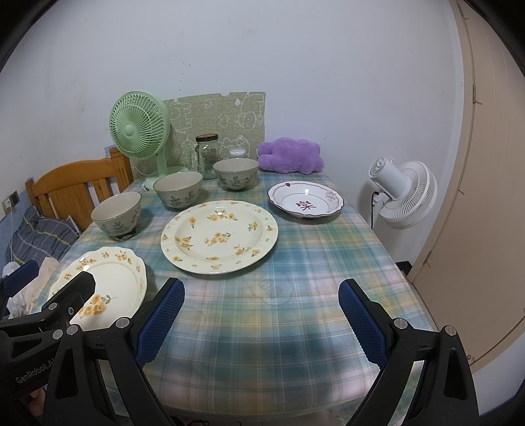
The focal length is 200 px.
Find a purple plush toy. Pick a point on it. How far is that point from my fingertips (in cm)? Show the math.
Where the fingertips would meet: at (262, 280), depth: about 12.9 cm
Purple plush toy: at (285, 154), depth: about 63.0 cm
Ahead = object depth - fingertip depth = 63.0 - 12.9 = 50.1 cm
Right of the fingertips: about 7.9 cm
Down from the fingertips: about -26.5 cm
Total distance = sqrt(ahead^2 + right^2 + down^2) = sqrt(50.1^2 + 7.9^2 + (-26.5)^2) = 57.2 cm
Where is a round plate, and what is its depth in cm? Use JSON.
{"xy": [225, 235], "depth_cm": 37.0}
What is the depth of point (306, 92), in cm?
58.5
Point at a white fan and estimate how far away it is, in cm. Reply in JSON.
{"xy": [409, 185], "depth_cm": 57.3}
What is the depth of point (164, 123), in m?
0.444
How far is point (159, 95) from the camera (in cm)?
55.1
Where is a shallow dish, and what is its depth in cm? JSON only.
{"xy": [299, 199], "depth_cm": 49.0}
